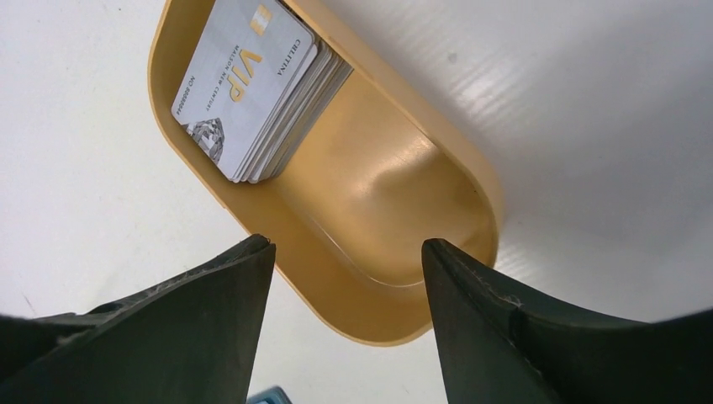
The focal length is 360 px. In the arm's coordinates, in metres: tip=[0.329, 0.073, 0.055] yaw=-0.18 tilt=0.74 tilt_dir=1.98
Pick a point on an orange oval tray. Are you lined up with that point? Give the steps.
Orange oval tray: pixel (395, 203)
Where the gripper would land if lowered vertically: (389, 214)
Error right in the picture: about 0.003 m
Error up in the picture: about 0.006 m
Picture right, in the arm's axes = (cos(yaw), sin(yaw)) = (cos(-0.18), sin(-0.18)) = (0.984, -0.179)
Picture up, in the arm's axes = (-sin(yaw), cos(yaw)) = (0.179, 0.984)
Move = error right * picture right + error up * picture up = 0.003 * (0.984, -0.179) + 0.006 * (0.179, 0.984) = (0.004, 0.005) m
Target = tip + move = (0.329, 0.073) + (0.004, 0.005) = (0.333, 0.078) m
Distance to move = sqrt(0.004^2 + 0.005^2) = 0.006 m
Lined up (within 0.02 m)? 0.006 < 0.02, so yes
